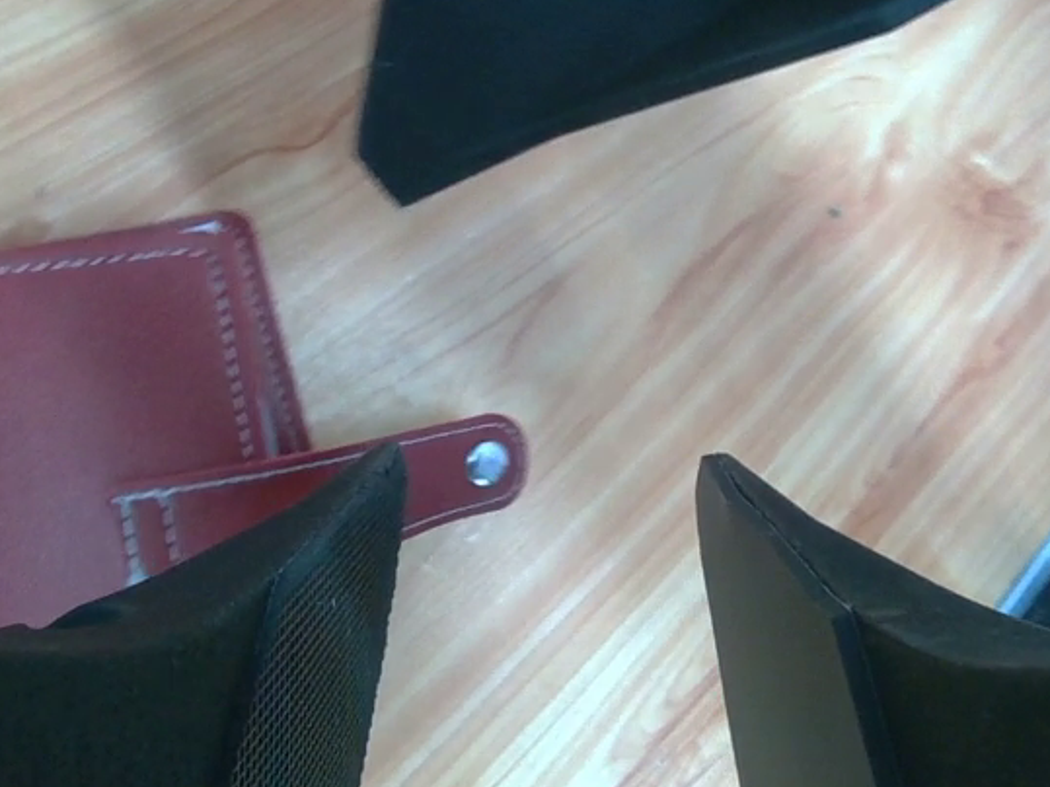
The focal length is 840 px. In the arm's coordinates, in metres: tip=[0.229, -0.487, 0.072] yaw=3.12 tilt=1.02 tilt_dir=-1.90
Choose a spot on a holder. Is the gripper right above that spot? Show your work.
Holder: pixel (8, 408)
Spot straight below the gripper: (485, 454)
Gap right in the image ≈ -0.086 m
Gap up in the image ≈ 0.007 m
Image right, in the arm's axes = (cos(yaw), sin(yaw)) = (cos(3.12), sin(3.12)) = (-1.000, 0.022)
Image up, in the arm's axes = (-sin(yaw), cos(yaw)) = (-0.022, -1.000)
Move = gap right · image right + gap up · image up = -0.086 · (-1.000, 0.022) + 0.007 · (-0.022, -1.000) = (0.086, -0.009) m
Target = tip + move = (0.229, -0.487) + (0.086, -0.009) = (0.315, -0.496) m
Distance to move = √(0.086² + (-0.009)²) = 0.086 m
Lined up (within 0.02 m)? 0.086 ≥ 0.02, so no
